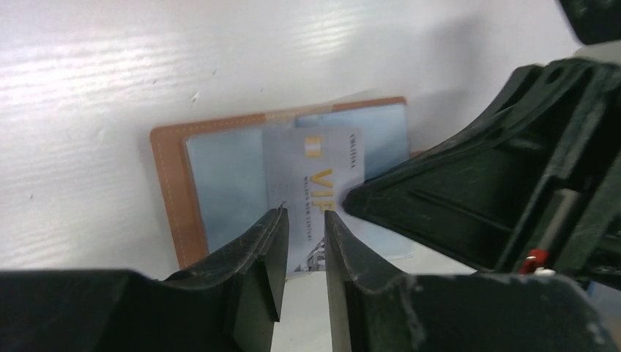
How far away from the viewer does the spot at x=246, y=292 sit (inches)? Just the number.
2.6

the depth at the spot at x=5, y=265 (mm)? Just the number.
133

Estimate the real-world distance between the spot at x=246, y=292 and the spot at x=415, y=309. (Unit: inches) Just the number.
1.8

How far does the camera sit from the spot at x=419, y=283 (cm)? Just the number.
3.2

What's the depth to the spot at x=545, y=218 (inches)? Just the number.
5.3

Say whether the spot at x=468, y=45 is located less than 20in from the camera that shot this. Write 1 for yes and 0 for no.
1

